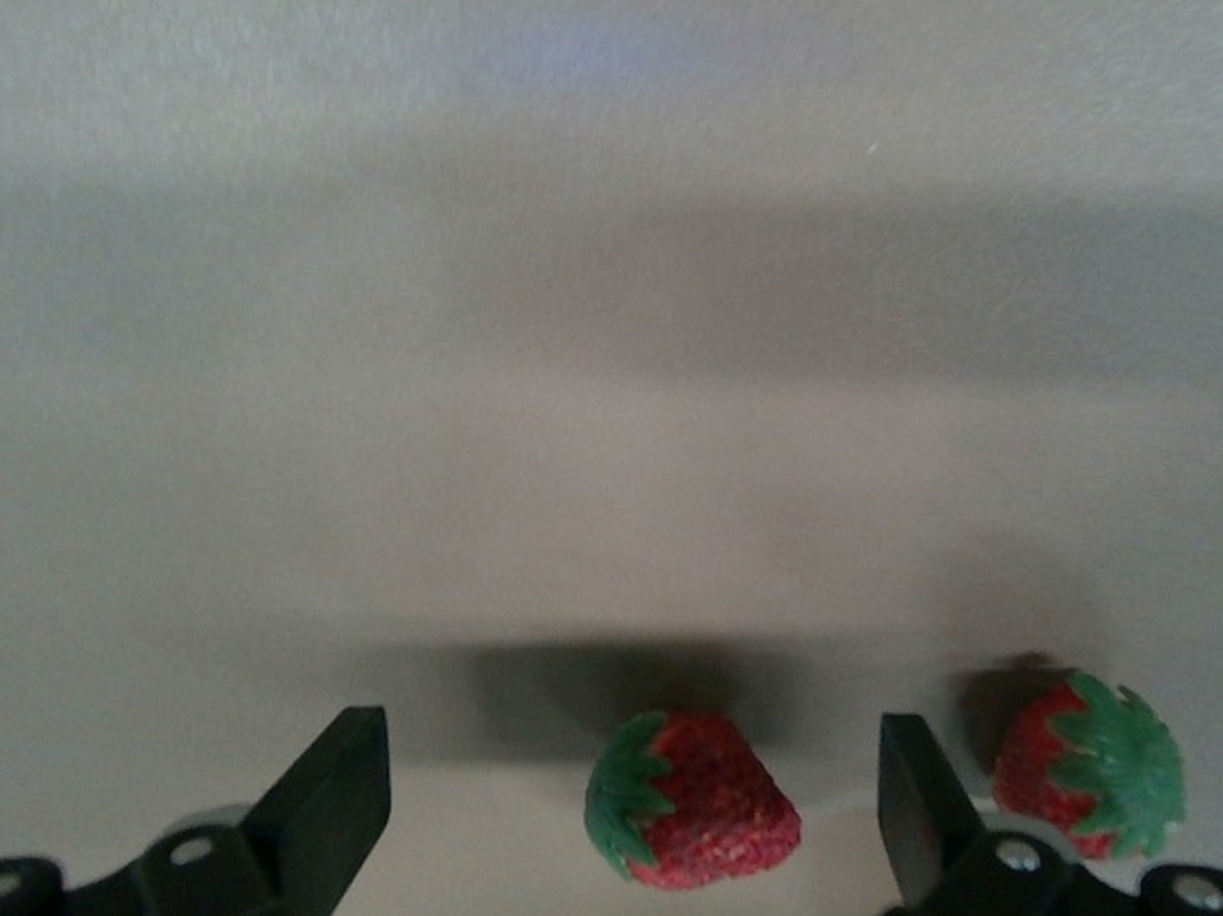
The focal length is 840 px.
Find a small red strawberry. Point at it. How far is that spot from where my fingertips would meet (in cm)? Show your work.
Where the fingertips would meet: at (641, 731), depth ≈ 16.4 cm
Small red strawberry: at (688, 811), depth ≈ 14.6 cm
Forward = object depth - fingertip depth = 14.6 - 16.4 = -1.8 cm
Right of the fingertips ≈ 0.9 cm
Down from the fingertips ≈ 0.8 cm
Straight-line distance = √(forward² + right² + down²) = √((-1.8)² + 0.9² + 0.8²) = 2.2 cm
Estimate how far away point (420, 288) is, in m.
0.14
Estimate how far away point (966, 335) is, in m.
0.14
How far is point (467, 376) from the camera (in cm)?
14.7
